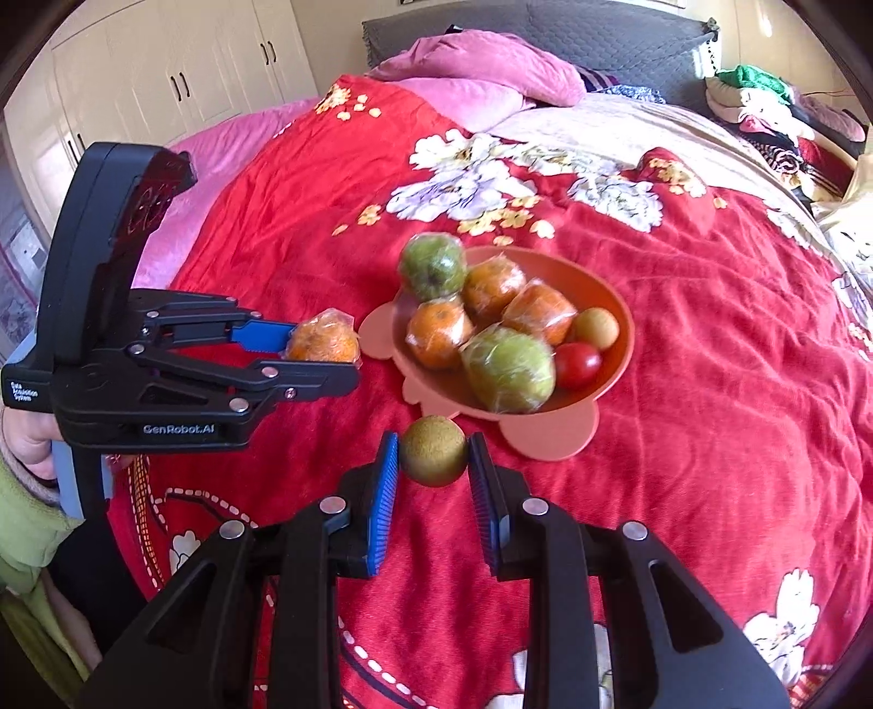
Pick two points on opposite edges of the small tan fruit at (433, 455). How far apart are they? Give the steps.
True span ≈ 2.6 cm
Endpoints: (433, 415), (433, 487)
Apparent span = 487 − 415 = 72 px
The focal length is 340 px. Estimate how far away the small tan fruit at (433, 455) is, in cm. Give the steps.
Depth = focal length × true span ÷ apparent span = 340 × 2.6 ÷ 72 = 12.3 cm
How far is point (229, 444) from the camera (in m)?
0.099
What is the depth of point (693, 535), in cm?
9.6
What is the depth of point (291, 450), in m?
0.179
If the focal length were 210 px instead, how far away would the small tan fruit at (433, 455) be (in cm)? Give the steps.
Depth = focal length × true span ÷ apparent span = 210 × 2.6 ÷ 72 = 7.6 cm
